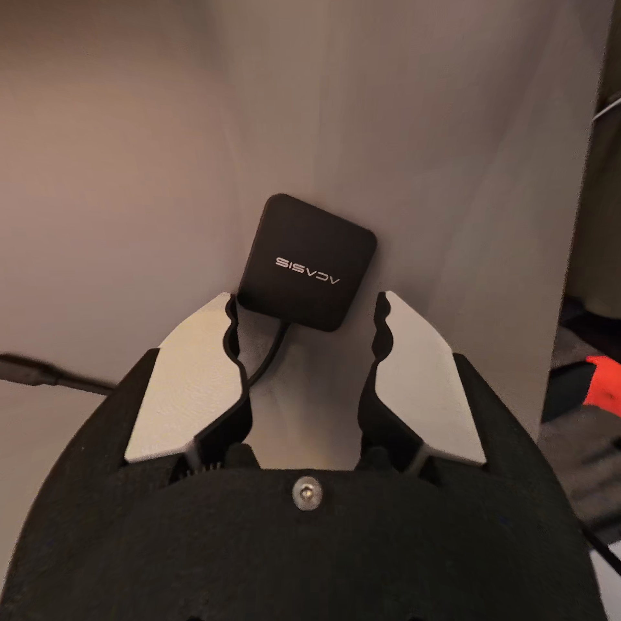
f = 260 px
- Tell me if the thin black lead at pixel x=268, y=356 is farther away than the grey table at pixel x=117, y=201.
(A) No
(B) Yes
- (B)
- Which has more distance from the camera: the surface at x=406, y=615 or the switch at pixel x=307, y=264?
(A) the switch at pixel x=307, y=264
(B) the surface at x=406, y=615
- (A)
- Depth reading at the surface at x=214, y=235?
(A) 7.7 centimeters
(B) 13.3 centimeters
- (B)
- i need the depth for the surface at x=103, y=45
(A) 10.1 centimeters
(B) 5.2 centimeters
- (A)
